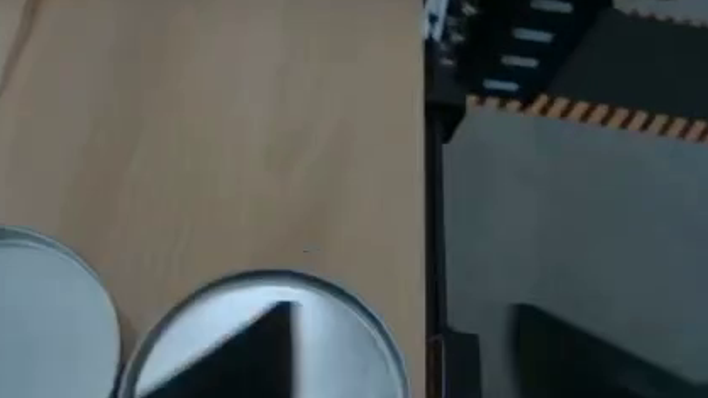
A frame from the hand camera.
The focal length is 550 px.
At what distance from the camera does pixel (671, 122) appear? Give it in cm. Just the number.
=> 158.4
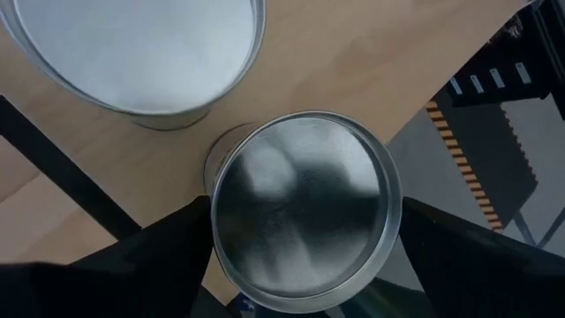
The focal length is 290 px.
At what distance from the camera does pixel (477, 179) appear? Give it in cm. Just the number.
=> 161.0
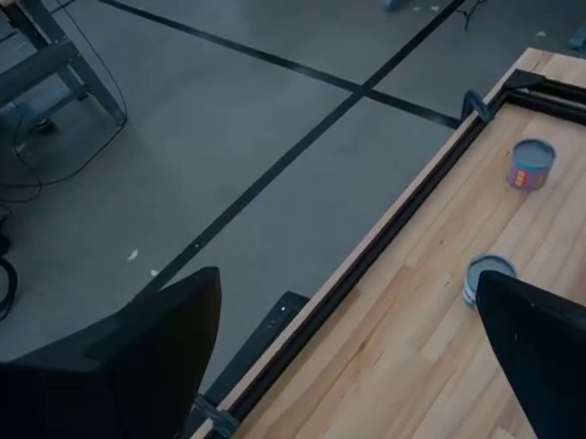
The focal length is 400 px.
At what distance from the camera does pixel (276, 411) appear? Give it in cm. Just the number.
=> 52.8
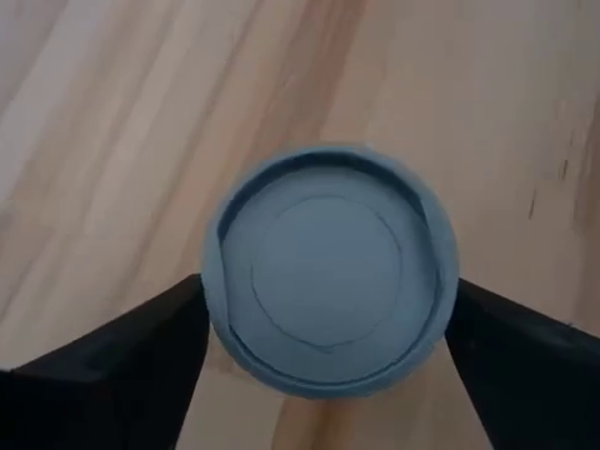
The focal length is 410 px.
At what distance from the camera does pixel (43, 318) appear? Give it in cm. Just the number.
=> 15.8
